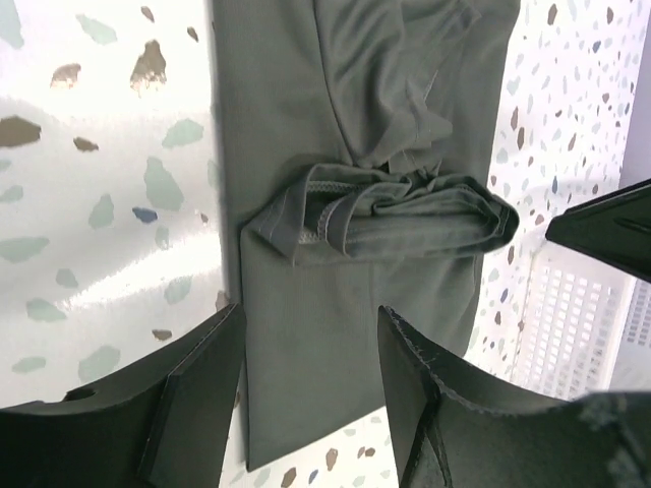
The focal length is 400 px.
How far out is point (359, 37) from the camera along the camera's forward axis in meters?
0.224

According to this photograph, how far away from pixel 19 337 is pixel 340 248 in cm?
14.9

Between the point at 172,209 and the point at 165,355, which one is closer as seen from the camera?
the point at 165,355

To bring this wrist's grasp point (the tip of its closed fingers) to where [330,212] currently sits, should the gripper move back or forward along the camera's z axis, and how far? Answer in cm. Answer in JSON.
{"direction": "forward", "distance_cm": 6.6}

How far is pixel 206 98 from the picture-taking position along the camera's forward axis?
0.190 m

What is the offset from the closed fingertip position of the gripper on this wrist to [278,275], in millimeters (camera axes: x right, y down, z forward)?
(-23, -8, 83)

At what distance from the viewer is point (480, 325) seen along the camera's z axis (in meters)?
0.410

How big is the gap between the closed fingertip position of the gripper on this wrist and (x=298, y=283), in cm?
9.4

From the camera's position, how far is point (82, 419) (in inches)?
1.95

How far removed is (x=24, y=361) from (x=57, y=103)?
110 mm

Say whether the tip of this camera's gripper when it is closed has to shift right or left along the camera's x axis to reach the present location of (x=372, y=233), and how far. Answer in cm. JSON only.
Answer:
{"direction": "right", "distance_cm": 3.2}

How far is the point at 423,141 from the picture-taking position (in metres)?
0.233

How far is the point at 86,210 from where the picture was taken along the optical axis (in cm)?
17.0

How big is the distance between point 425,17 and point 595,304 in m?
0.310

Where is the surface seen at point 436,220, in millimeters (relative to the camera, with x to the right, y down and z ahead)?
(72, -19, 272)

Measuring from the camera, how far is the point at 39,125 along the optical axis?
0.504ft

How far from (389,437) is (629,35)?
21.24 inches

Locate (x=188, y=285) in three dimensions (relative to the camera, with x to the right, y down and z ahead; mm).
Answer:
(-75, 20, 206)

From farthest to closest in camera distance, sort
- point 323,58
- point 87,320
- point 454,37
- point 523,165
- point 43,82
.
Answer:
point 523,165
point 454,37
point 323,58
point 87,320
point 43,82

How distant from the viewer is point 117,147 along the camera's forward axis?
0.172 metres

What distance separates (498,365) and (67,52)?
479 mm

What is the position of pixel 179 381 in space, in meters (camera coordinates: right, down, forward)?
(-0.031, 0.028, 0.081)

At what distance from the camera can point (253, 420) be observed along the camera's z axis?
24.6cm

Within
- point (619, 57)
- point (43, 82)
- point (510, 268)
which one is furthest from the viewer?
point (619, 57)

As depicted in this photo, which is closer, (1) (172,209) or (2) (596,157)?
(1) (172,209)

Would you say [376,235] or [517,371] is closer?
[376,235]

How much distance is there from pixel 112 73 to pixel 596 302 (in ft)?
1.412
